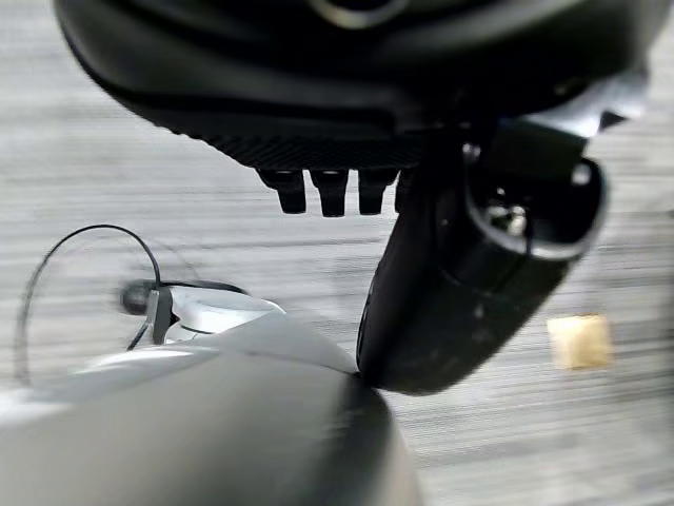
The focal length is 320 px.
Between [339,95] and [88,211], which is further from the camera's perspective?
[88,211]

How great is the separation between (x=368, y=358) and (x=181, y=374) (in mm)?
96

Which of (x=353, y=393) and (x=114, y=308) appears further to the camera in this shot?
(x=114, y=308)

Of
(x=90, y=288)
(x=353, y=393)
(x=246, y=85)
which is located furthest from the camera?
(x=90, y=288)

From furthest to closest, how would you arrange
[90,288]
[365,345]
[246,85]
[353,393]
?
[90,288], [353,393], [365,345], [246,85]

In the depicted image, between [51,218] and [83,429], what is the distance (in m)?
0.67

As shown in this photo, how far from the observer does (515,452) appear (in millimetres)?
662

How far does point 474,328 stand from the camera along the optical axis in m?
0.06

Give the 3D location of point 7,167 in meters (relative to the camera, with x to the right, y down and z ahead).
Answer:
(-0.647, -0.187, 0.584)

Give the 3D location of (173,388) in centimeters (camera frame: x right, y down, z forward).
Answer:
(-7.1, 4.7, 12.5)

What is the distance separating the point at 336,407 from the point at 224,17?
0.358 ft

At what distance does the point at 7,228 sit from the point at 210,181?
0.36 m

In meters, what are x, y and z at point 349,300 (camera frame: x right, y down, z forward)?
(-0.010, 0.069, 0.650)

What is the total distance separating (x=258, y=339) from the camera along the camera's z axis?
0.19 metres

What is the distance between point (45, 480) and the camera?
0.10 metres

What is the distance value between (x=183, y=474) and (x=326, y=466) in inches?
2.09

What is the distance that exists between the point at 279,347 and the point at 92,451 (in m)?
0.10

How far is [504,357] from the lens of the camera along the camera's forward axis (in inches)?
27.13

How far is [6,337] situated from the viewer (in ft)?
1.79

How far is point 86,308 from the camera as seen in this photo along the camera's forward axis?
1.867ft

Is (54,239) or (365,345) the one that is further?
(54,239)

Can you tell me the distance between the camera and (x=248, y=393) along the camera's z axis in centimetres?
11.8

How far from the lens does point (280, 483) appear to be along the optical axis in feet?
0.28
